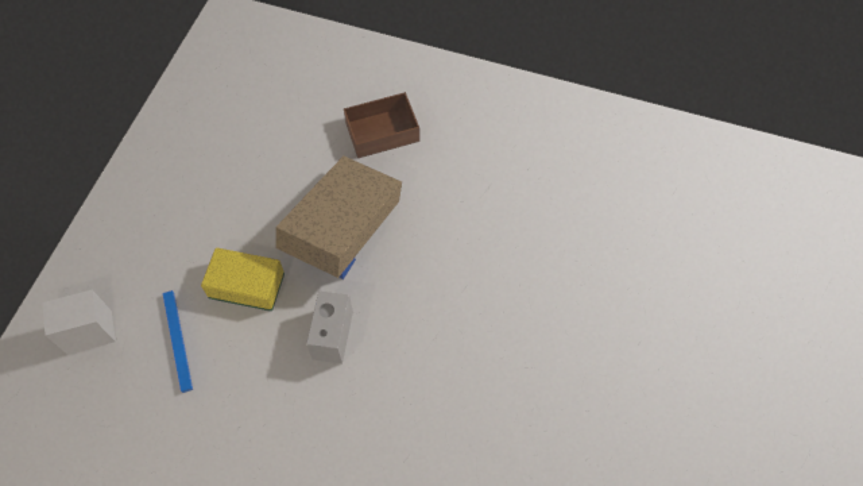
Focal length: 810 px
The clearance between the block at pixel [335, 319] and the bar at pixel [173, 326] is 5.8 inches.
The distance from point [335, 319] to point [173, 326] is 8.4 inches.
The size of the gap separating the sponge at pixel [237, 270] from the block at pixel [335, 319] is 2.5 inches.
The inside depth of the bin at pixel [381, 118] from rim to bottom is 1.2 inches.
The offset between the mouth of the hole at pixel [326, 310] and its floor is 0.3 inches.
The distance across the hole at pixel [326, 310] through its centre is 0.8 inches.
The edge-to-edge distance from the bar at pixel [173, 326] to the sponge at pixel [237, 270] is 1.6 inches.
